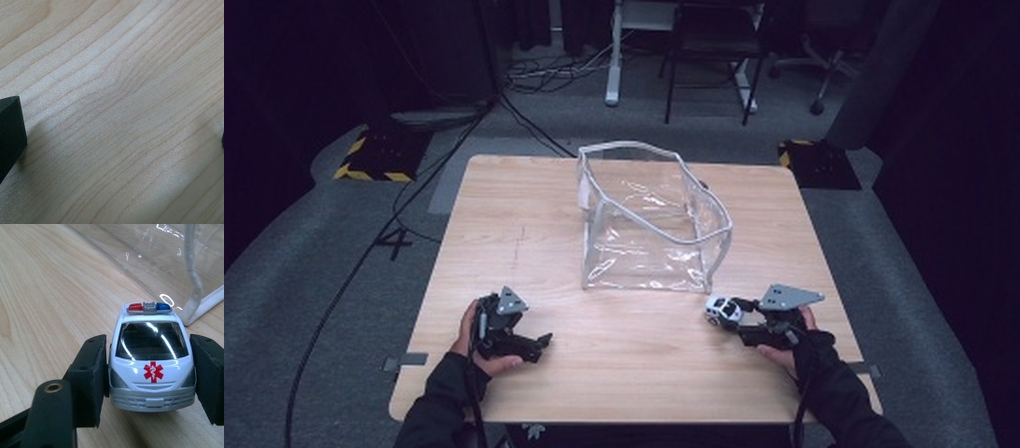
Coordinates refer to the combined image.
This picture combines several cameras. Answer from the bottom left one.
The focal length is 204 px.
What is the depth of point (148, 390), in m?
0.075
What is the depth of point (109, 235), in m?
0.241
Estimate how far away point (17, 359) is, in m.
0.142
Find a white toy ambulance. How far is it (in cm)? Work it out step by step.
Pixel: (150, 359)
Edges: (109, 355), (193, 359)
Apparent size = √((193 − 109)² + (359 − 355)²) = 84 px
Real size ≈ 3.4 cm
Distance from the camera = focal length × real size / apparent size = 204 × 3.4 / 84 = 8.3 cm
